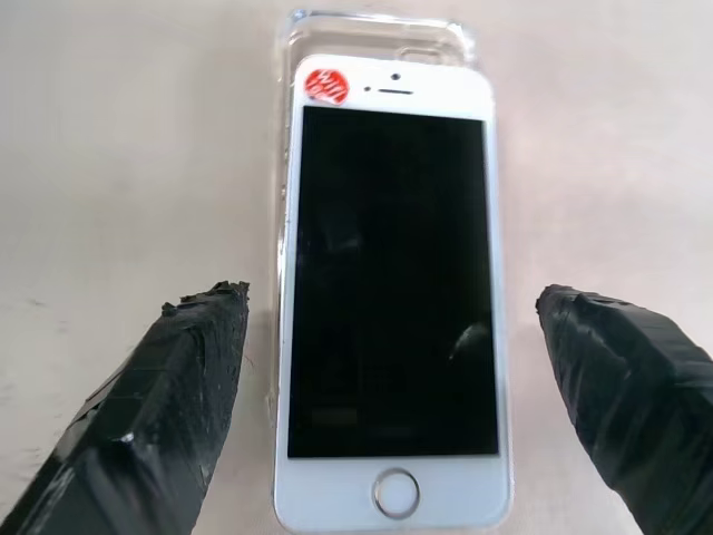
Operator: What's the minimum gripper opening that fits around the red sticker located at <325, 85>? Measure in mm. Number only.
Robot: 12
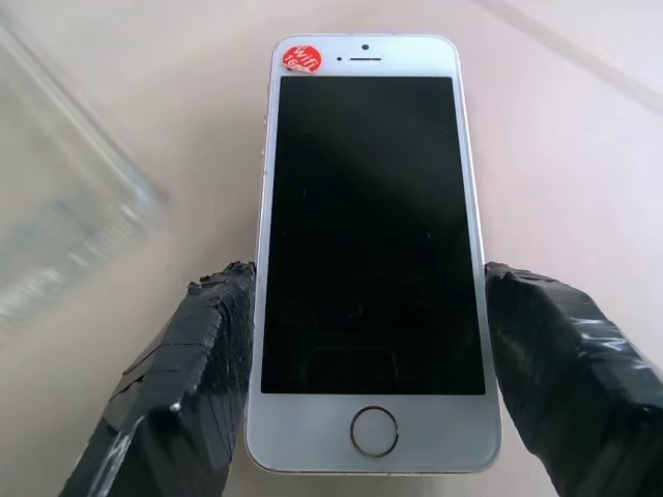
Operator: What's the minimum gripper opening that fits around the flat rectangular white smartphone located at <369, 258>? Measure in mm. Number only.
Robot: 53
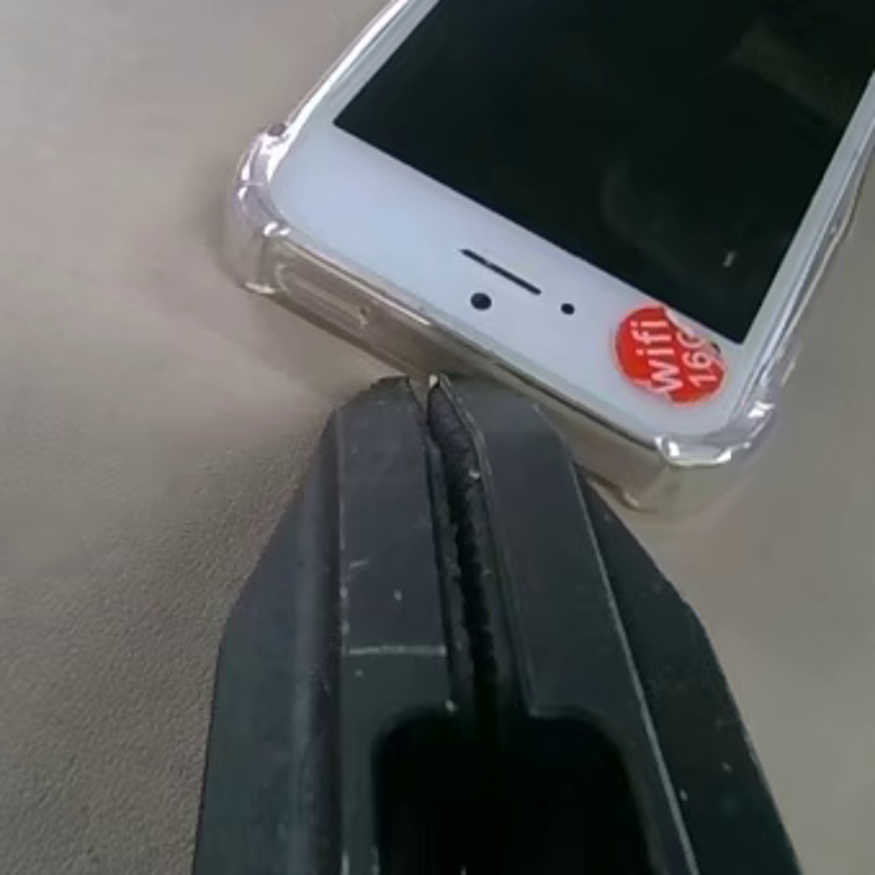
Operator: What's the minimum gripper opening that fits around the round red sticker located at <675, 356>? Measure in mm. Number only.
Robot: 11
